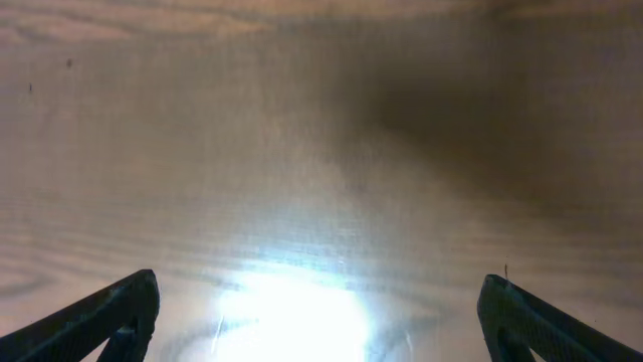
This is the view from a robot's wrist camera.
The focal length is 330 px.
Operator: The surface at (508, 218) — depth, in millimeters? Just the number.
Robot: 187
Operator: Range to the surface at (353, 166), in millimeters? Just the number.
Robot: 203
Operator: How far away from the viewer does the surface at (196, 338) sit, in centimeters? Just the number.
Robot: 22
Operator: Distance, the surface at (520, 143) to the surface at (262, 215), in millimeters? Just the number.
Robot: 162
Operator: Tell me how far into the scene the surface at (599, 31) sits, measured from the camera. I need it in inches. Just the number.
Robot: 7
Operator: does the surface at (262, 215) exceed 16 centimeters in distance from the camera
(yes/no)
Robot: yes
